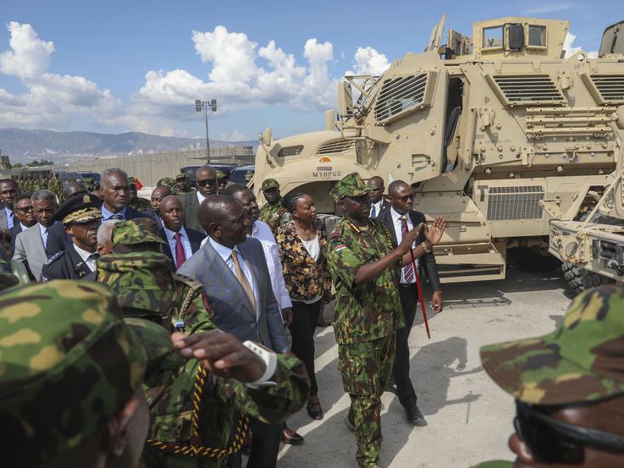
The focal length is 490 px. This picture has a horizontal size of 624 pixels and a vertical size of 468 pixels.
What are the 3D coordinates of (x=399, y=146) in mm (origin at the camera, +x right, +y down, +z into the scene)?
(1168, -1167, 6565)

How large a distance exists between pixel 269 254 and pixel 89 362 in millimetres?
2526

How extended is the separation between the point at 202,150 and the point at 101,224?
146 ft

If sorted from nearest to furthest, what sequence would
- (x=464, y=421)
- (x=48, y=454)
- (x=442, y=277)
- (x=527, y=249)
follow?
(x=48, y=454), (x=464, y=421), (x=442, y=277), (x=527, y=249)

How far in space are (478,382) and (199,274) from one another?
9.54ft

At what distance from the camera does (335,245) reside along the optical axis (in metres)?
2.99

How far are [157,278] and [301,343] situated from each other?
218 centimetres

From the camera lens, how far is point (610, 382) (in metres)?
0.81

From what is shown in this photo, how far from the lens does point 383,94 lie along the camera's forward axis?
7028mm

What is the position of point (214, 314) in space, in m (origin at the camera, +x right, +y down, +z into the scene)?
(-0.46, 0.38, 2.36)

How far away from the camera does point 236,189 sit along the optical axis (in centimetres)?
456

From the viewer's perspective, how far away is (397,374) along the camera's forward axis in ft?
11.9

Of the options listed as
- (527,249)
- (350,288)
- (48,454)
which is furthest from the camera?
(527,249)

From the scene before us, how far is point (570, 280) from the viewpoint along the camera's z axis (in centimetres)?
630

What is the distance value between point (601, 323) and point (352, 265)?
2.04m

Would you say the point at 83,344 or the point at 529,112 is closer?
the point at 83,344

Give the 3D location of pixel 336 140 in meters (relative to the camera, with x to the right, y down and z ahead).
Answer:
(0.41, -1.53, 8.09)

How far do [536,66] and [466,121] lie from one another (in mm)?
1304

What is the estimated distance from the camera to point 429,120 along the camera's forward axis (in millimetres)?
6171

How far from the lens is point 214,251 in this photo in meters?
2.47

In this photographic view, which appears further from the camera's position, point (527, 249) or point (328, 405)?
point (527, 249)

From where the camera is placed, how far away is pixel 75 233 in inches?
125
